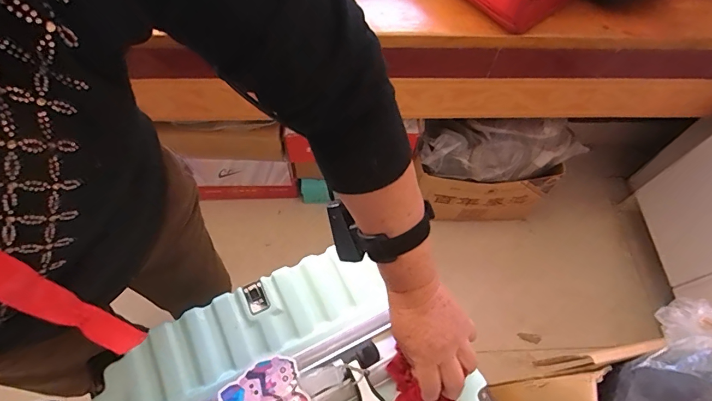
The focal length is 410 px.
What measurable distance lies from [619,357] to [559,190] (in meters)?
0.778

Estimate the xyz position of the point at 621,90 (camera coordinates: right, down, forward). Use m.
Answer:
(0.596, -0.247, 0.912)

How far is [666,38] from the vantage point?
74.9 cm

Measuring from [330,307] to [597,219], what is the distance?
1110mm

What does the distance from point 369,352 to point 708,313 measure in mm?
555

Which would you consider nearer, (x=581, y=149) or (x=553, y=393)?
(x=553, y=393)

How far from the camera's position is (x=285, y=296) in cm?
51.0

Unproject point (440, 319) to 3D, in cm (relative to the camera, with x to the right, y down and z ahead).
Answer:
(8.6, 12.1, 41.3)

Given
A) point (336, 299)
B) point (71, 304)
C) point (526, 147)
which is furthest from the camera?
point (526, 147)

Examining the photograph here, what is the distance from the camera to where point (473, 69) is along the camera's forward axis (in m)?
0.814

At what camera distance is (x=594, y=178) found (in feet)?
4.354

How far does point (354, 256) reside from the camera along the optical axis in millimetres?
434

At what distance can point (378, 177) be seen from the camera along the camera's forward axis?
1.107 feet

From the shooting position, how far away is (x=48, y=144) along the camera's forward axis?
0.616 feet

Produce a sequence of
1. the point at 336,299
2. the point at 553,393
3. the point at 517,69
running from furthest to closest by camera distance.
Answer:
the point at 517,69, the point at 553,393, the point at 336,299

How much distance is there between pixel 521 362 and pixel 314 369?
2.750ft

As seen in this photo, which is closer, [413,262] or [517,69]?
[413,262]

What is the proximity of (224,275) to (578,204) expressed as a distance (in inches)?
43.94

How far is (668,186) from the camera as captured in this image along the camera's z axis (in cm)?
122.8

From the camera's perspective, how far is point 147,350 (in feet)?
1.548

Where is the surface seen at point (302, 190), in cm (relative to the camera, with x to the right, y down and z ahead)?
(-16.2, -3.1, 123.8)

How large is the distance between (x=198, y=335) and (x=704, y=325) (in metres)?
0.743

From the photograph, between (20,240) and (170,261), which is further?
(170,261)
